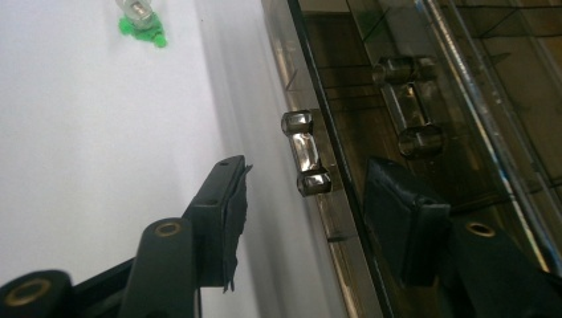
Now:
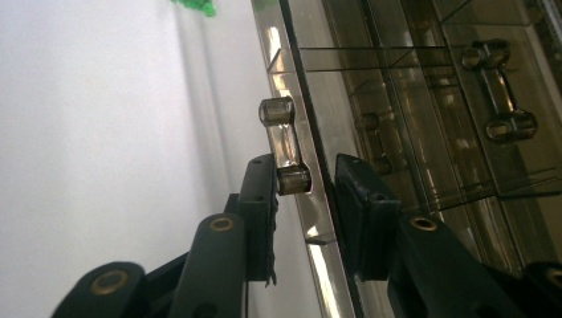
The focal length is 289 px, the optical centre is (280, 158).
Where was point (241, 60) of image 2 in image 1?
[192, 87]
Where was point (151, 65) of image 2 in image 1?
[99, 95]
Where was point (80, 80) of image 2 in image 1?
[25, 112]
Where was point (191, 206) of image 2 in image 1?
[132, 233]
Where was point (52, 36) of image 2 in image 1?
[0, 71]
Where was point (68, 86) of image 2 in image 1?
[12, 119]
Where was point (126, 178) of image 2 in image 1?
[65, 207]
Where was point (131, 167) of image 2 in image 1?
[72, 196]
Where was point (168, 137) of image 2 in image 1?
[112, 164]
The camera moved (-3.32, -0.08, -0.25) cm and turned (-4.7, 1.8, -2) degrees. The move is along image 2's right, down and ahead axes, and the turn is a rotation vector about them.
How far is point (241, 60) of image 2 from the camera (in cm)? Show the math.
Match in image 1: (192, 87)
Lens distortion: small
Without the rotation = (192, 87) rotated by (4.7, -1.8, 2) degrees = (183, 57)
Shift in x = 183 − 241 = -58 px
Pixels from centre = 183 − 280 = -97 px
Depth = (focal length × move right − pixels from centre × move ahead) ÷ shift = (289 × (-3.32) − (-97) × (-0.25)) ÷ (-58) = (-959.48 − 24.25) ÷ (-58) = -983.73 ÷ (-58) = 17.0 cm
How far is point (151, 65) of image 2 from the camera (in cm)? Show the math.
Match in image 1: (99, 95)
Lens distortion: small
Without the rotation = (99, 95) rotated by (4.7, -1.8, 2) degrees = (85, 61)
Shift in x = 85 − 151 = -66 px
Pixels from centre = 85 − 280 = -195 px
Depth = (focal length × move right − pixels from centre × move ahead) ÷ shift = (289 × (-3.32) − (-195) × (-0.25)) ÷ (-66) = (-959.48 − 48.75) ÷ (-66) = -1008.23 ÷ (-66) = 15.3 cm
